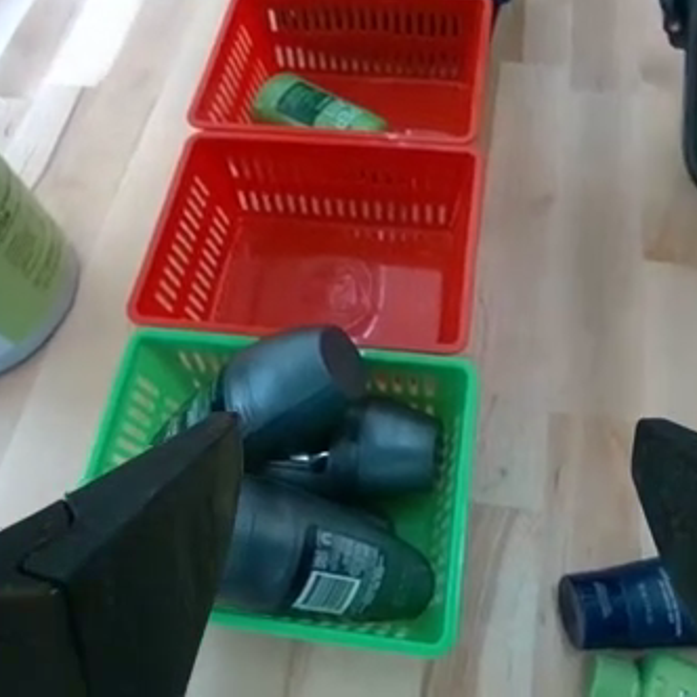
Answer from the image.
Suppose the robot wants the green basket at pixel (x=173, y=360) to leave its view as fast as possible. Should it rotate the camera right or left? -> Right
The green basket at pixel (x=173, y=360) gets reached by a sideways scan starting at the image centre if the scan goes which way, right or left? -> Left
